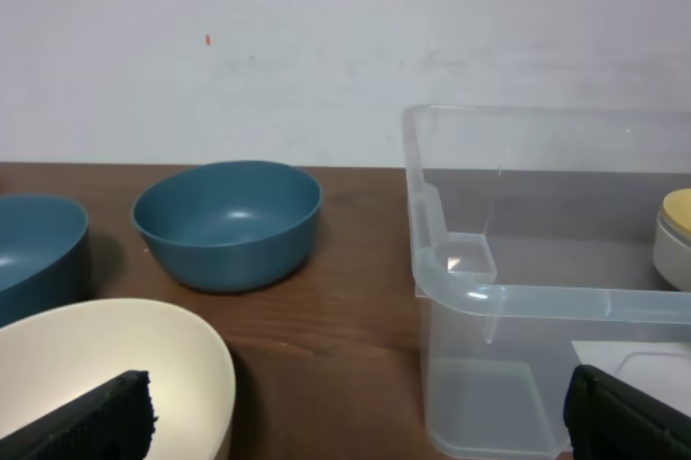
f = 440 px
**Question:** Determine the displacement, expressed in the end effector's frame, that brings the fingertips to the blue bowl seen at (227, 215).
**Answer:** left: 0.133 m; down: 0.115 m; forward: 0.364 m

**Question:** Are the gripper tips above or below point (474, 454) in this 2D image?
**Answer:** above

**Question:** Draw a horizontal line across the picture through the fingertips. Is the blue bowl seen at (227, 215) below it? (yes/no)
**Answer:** no

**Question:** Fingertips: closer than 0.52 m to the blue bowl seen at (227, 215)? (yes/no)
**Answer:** yes

